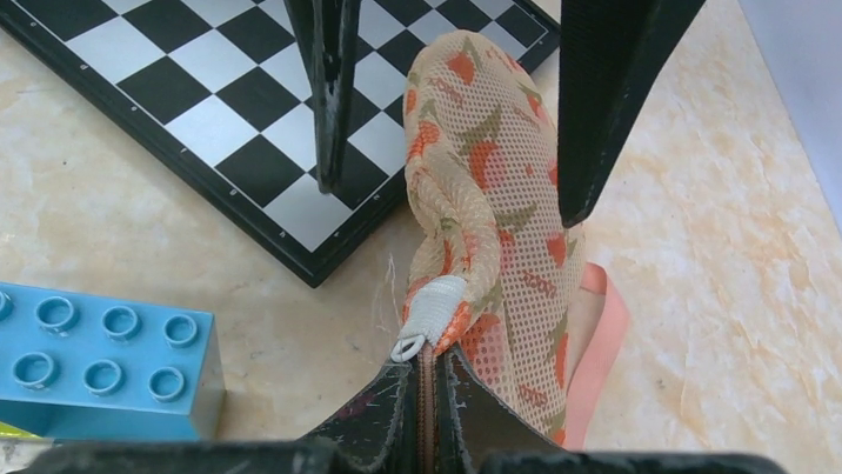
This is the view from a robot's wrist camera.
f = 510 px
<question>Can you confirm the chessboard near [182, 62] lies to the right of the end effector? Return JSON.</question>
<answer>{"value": false}</answer>
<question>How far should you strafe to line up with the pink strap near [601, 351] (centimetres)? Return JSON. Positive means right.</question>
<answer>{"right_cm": 10.9}</answer>
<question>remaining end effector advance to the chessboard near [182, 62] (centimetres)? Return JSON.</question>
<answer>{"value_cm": 20.8}</answer>
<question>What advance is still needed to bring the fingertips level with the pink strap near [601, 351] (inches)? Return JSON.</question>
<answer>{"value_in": 4.1}</answer>
